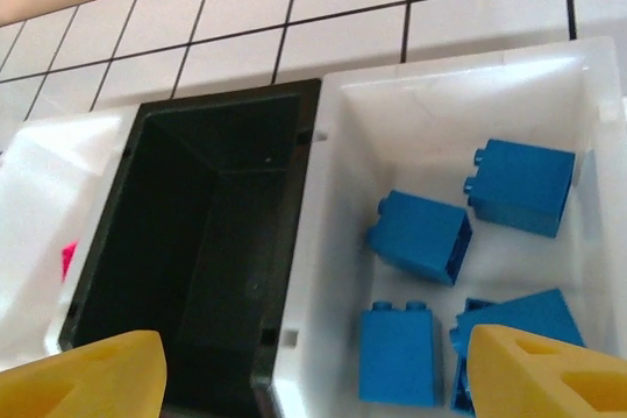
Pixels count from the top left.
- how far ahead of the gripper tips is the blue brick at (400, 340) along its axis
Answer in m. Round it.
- 0.08 meters.
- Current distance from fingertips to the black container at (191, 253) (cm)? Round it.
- 22 centimeters.
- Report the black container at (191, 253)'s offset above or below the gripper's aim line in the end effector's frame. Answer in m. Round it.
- 0.10 meters down.
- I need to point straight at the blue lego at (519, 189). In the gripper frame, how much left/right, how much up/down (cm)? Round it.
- 10 centimeters right; 2 centimeters down.
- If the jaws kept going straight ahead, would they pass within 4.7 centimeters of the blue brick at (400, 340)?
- No.
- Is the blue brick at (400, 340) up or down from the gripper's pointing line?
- Down.
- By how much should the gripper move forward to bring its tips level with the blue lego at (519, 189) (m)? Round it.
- 0.12 meters.
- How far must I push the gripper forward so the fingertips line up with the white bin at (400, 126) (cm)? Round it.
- 15 centimeters.
